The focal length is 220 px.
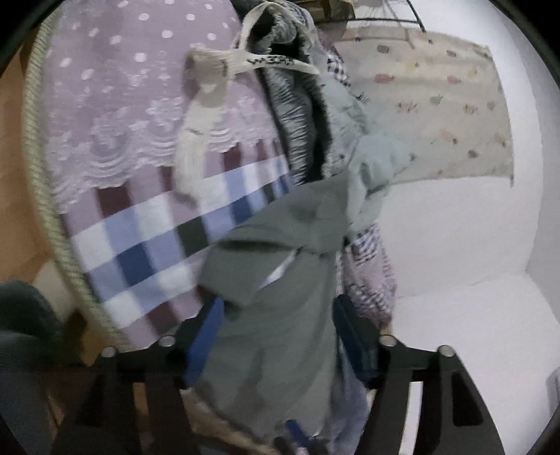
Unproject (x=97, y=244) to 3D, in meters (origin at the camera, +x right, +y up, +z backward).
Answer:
(-0.112, -0.001, -0.102)

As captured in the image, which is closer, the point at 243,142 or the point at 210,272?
the point at 210,272

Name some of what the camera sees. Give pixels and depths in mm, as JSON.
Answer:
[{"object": "checked bedsheet", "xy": [139, 252], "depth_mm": 124}]

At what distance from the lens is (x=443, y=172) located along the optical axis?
3.749 ft

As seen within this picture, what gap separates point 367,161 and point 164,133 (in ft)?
2.193

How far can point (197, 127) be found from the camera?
129 millimetres

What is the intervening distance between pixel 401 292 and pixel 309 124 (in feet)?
6.309

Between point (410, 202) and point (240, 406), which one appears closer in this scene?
point (240, 406)

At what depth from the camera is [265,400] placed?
0.701ft

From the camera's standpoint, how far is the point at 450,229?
1314 mm

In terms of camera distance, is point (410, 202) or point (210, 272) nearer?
point (210, 272)

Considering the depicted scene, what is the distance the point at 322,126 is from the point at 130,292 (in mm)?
277

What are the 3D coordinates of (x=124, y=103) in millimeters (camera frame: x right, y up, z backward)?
(-95, 88, -89)

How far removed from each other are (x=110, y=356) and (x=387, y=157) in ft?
2.836

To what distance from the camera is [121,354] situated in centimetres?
6.2

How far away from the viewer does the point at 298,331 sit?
10.59 inches

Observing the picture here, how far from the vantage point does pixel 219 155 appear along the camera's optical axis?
0.148m

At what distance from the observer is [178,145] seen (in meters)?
0.123
